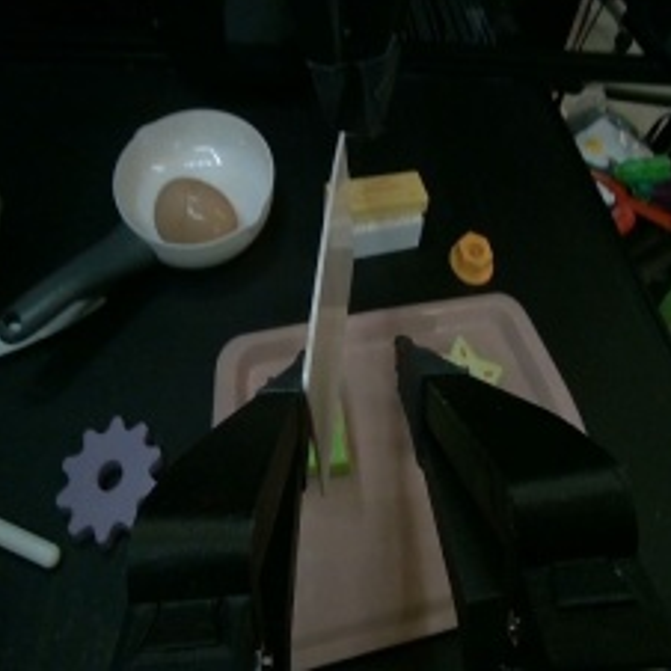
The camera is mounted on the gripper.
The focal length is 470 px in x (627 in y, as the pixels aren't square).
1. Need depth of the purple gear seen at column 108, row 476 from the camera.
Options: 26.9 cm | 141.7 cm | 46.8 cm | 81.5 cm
26.9 cm
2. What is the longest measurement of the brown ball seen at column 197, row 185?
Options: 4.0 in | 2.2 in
2.2 in
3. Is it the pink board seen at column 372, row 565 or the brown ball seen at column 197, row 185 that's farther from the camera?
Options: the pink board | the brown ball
the brown ball
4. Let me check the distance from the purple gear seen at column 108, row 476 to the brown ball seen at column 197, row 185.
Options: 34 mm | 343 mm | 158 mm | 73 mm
158 mm
